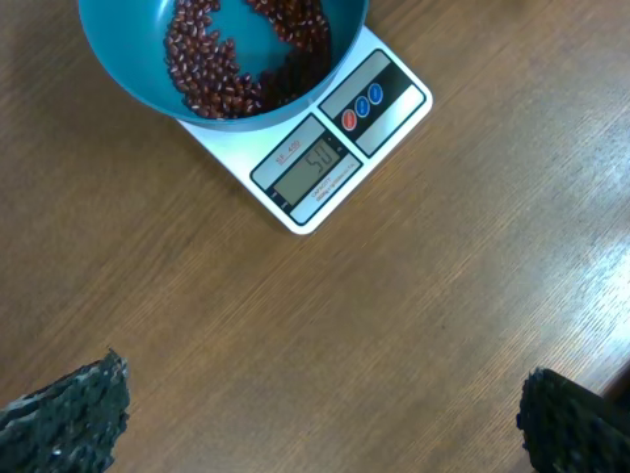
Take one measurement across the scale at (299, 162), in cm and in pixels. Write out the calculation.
True size ≈ 15.3 cm
Edge pixels: (241, 182), (381, 41)
Size in the image = sqrt((381 - 241)^2 + (182 - 41)^2) = 199 px
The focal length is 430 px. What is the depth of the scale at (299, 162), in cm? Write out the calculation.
Depth = focal length * true size / size in the image = 430 * 15.3 / 199 = 33.1 cm
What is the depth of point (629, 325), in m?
0.331
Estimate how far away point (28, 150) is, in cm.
33.5
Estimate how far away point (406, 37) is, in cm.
35.1
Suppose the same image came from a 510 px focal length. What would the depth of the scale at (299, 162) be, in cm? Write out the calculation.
Depth = focal length * true size / size in the image = 510 * 15.3 / 199 = 39.2 cm
